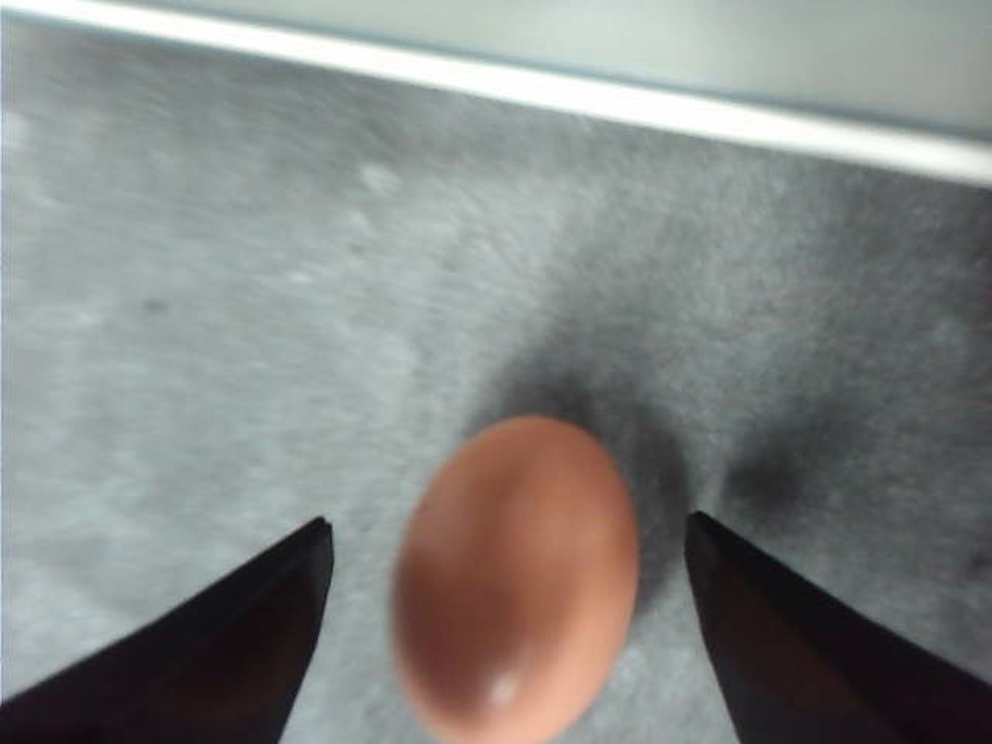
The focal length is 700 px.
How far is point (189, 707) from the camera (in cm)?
7.8
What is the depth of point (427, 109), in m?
0.168
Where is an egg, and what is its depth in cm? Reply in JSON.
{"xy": [515, 582], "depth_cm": 11.0}
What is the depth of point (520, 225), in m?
0.157
